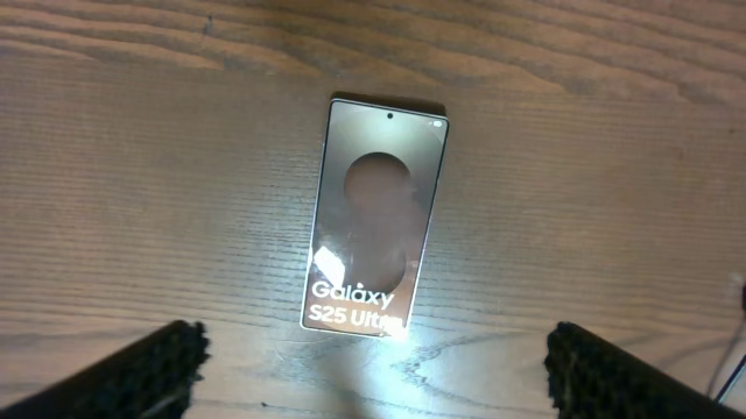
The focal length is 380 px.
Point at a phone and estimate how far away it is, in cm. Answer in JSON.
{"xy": [385, 144], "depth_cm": 23.9}
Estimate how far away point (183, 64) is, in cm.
22.8
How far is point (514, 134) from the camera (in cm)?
25.3
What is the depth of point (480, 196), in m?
0.26
